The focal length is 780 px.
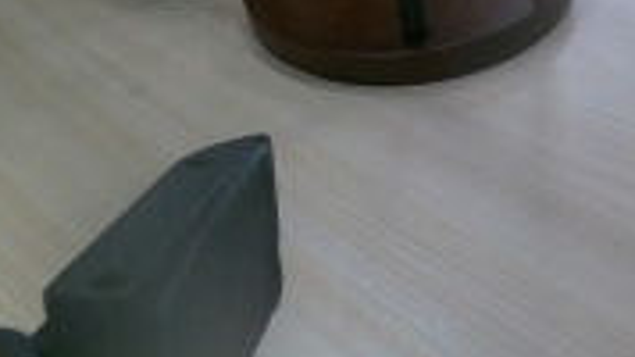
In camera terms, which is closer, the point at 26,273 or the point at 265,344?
the point at 265,344

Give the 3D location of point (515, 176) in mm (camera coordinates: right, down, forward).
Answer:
(48, 0, 183)

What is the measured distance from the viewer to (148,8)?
28.0 cm

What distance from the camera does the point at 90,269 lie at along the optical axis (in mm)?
70

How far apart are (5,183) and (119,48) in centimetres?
6.2

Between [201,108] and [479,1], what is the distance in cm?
8.6

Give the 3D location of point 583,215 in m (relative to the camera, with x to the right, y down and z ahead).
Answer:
(0.060, 0.009, 0.169)

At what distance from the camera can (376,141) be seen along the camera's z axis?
0.668 ft

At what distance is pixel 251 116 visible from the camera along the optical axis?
22.2cm

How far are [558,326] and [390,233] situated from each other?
45 millimetres

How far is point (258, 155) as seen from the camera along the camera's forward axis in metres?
0.09

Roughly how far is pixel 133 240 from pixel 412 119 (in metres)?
0.14

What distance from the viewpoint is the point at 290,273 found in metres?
0.18

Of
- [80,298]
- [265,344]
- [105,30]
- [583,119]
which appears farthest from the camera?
[105,30]

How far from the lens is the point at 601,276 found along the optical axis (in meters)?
0.16

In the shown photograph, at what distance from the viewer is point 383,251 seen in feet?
0.57

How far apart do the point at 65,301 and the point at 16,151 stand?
177 mm

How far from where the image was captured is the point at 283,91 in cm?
22.8

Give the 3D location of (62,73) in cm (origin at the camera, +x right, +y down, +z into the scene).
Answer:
(-7.6, -3.3, 25.8)

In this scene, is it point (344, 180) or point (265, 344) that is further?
point (344, 180)

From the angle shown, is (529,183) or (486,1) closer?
(529,183)

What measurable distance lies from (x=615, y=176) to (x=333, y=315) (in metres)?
0.07

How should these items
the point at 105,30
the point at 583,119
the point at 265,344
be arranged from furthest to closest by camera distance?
the point at 105,30 > the point at 583,119 > the point at 265,344
